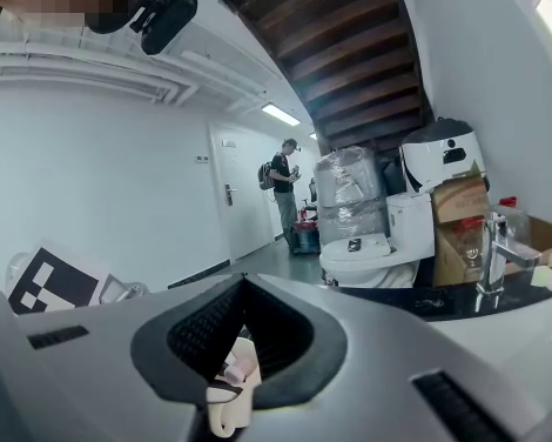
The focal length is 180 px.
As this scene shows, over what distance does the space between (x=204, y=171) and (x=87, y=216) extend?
5.021 feet

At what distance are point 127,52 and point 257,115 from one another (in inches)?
108.03

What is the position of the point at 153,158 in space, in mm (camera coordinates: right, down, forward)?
(-1376, -681, 1609)

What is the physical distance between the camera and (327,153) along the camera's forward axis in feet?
7.667

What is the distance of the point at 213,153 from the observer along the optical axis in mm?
2346

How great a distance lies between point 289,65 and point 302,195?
3519mm

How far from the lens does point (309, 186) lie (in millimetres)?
5061

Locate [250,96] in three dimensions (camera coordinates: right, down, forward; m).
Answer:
(-0.327, -1.837, 2.220)

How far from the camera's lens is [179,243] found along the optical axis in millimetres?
1900

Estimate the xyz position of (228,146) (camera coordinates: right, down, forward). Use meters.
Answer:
(-0.753, -1.202, 2.614)

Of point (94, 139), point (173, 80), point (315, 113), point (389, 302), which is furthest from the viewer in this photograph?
point (315, 113)

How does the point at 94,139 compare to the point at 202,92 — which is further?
the point at 202,92

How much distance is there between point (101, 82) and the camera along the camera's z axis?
2.981 ft

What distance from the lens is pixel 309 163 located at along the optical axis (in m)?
5.384

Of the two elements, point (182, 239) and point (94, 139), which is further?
point (182, 239)

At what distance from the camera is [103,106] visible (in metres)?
1.061

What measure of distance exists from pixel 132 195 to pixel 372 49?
9.124ft

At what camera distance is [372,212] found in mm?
1324

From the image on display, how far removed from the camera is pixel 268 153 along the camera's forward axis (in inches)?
140.13

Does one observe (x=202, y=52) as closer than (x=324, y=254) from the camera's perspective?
No

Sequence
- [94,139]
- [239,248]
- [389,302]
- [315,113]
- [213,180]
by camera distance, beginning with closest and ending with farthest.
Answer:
[389,302], [94,139], [315,113], [213,180], [239,248]

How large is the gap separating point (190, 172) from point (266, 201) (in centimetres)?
162.7

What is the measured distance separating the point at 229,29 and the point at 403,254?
2.203 m
